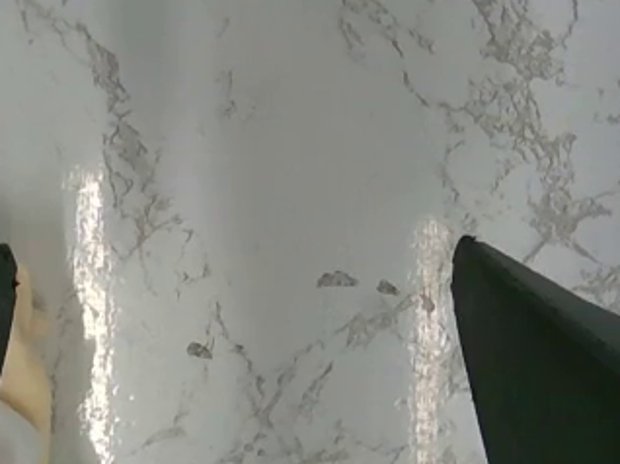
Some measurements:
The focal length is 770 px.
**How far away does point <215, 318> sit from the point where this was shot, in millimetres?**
I'd say 307 mm.

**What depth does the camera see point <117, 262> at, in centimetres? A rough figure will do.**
Estimated at 30 cm.

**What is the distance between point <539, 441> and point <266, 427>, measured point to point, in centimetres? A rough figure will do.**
~22 cm

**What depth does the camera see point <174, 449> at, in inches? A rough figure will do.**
Estimated at 12 in.

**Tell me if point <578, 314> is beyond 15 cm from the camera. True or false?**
false

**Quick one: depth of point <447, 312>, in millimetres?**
Point <447, 312> sits about 321 mm away.

